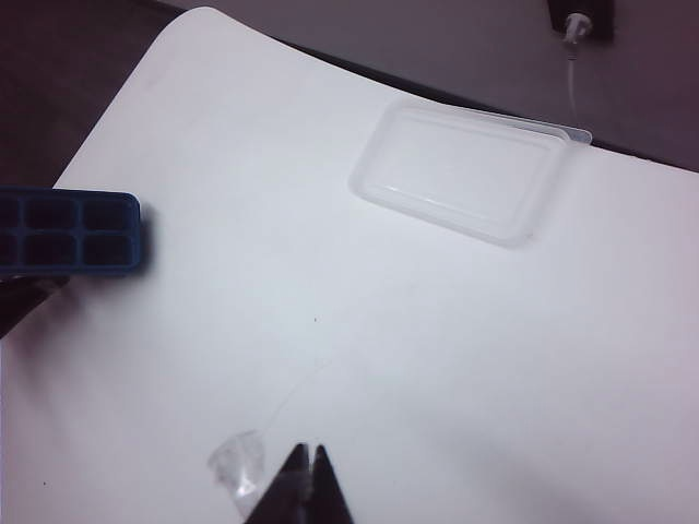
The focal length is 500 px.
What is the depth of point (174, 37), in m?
0.464
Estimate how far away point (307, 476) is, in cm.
9.1
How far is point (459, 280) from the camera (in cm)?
26.3
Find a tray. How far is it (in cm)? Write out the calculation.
Location: (69, 229)
Endpoints: (73, 190), (73, 275)
Span in the image = 275 − 190 = 85 px
Real span ≈ 5.9 cm
Distance = focal length × real span / span in the image = 500 × 5.9 / 85 = 34.7 cm
